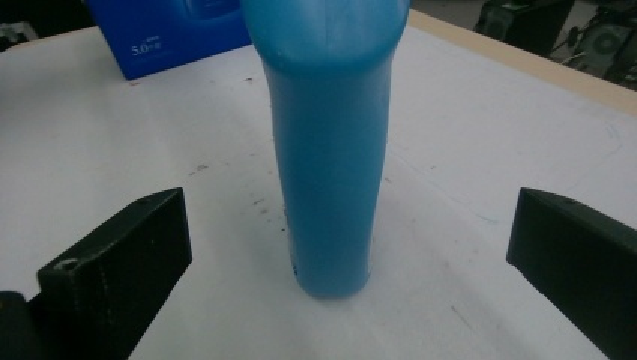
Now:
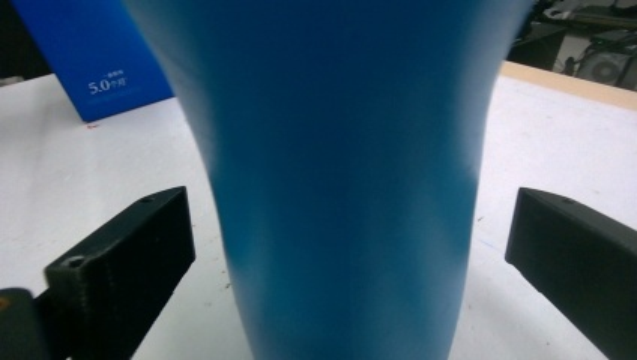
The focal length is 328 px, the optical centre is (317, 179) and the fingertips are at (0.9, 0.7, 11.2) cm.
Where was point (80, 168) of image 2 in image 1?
[133, 118]
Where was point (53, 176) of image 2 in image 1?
[113, 124]
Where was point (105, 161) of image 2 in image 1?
[152, 113]
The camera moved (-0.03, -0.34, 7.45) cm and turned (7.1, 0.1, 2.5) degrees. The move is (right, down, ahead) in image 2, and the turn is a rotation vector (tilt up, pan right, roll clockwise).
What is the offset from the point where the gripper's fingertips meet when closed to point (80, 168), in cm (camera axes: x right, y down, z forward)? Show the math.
Match in image 1: (133, 118)
Lens distortion: small
With the camera's turn undone = (133, 118) rotated by (-7.1, -0.1, -2.5) degrees = (133, 167)
Disparity in x = 133 − 80 = 53 px
Pixels from centre = 133 − 317 = -184 px
Depth = (focal length × move right − pixels from centre × move ahead) / disparity = (328 × (-0.03) − (-184) × 7.45) / 53 = (-9.84 − (-1370.8)) / 53 = 1360.96 / 53 = 25.7 cm
Right of the camera ≈ -18.8 cm
Down from the camera ≈ -0.9 cm
Offset = (right, down, depth) − fingertips = (-18.8, -0.9, 25.7) − (0.9, 0.7, 11.2) = (-19.7, -1.6, 14.5) cm
Would the fingertips close on that exact spot? no
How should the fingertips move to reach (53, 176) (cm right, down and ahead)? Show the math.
Match in image 1: (113, 124)
Lens distortion: small
With the camera's turn undone = (113, 124) rotated by (-7.1, -0.1, -2.5) degrees = (113, 174)
Disparity in x = 113 − 53 = 60 px
Pixels from centre = 113 − 317 = -204 px
Depth = (focal length × move right − pixels from centre × move ahead) / disparity = (328 × (-0.03) − (-204) × 7.45) / 60 = (-9.84 − (-1519.8)) / 60 = 1509.96 / 60 = 25.2 cm
Right of the camera ≈ -20.6 cm
Down from the camera ≈ -0.3 cm
Offset = (right, down, depth) − fingertips = (-20.6, -0.3, 25.2) − (0.9, 0.7, 11.2) = (-21.5, -1.0, 14.0) cm
Would the fingertips close on that exact spot? no
